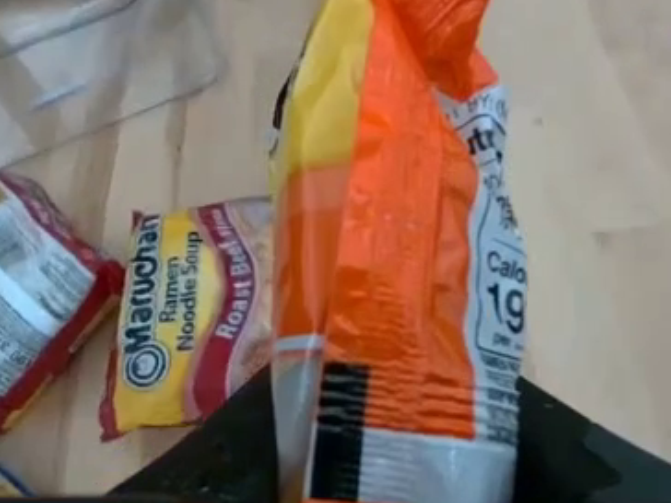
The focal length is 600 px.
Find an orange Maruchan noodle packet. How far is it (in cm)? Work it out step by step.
Location: (399, 242)
Opposite edges: (275, 268), (524, 268)
Size in pixels = 524 − 275 = 249 px
True size ≈ 3.2 cm
Distance from the camera = focal length × true size ÷ size in pixels = 600 × 3.2 ÷ 249 = 7.7 cm
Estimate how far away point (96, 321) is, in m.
0.311
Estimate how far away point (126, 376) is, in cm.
27.2
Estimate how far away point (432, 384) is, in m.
0.067
